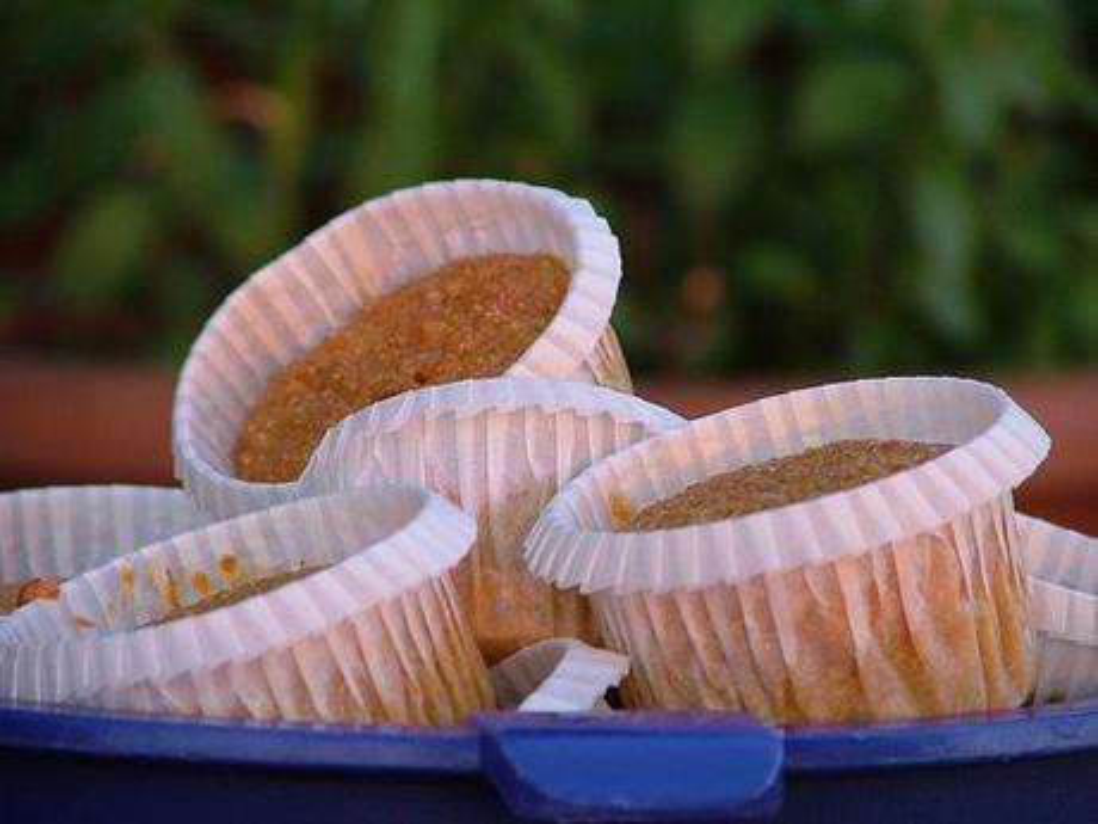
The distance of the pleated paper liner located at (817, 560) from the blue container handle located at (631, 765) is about 1.8 in.
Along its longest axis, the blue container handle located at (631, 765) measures 1.4 in.
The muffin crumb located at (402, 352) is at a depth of 24.0 in.
